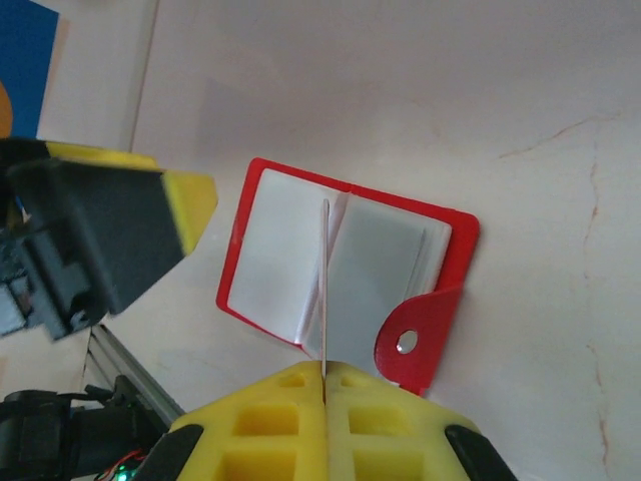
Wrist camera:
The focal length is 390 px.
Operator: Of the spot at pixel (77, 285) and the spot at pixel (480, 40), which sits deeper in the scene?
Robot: the spot at pixel (480, 40)
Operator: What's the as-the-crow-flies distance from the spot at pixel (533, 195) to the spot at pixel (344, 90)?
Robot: about 14.5 centimeters
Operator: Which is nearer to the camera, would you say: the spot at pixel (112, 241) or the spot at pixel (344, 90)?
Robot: the spot at pixel (112, 241)
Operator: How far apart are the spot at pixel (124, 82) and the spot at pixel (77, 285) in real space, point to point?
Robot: about 66.9 centimeters
